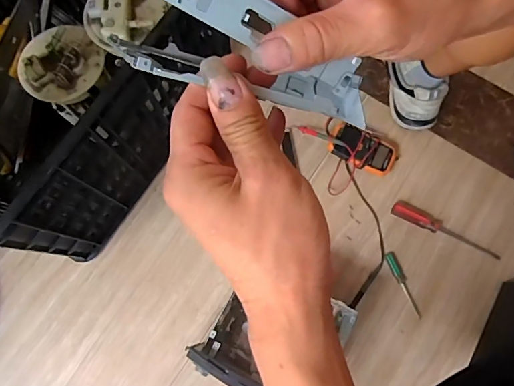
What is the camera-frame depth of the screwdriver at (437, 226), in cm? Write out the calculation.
Edge pixels: (392, 205), (499, 256)
True size across the view: about 21.0 cm
Apparent size = sqrt((499 - 392)^2 + (256 - 205)^2) = 119 px
Focal length: about 410 px
Distance from the camera = focal length * true size / apparent size = 410 * 21.0 / 119 = 72.4 cm
